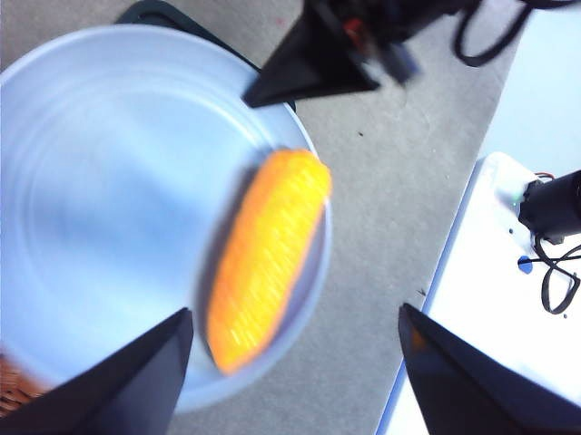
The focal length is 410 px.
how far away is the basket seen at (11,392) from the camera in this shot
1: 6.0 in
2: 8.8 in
2
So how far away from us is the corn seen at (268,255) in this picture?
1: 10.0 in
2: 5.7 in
1
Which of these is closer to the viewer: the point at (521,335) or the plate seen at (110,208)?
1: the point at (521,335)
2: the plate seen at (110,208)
2
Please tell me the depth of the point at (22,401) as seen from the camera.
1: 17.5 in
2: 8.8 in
2
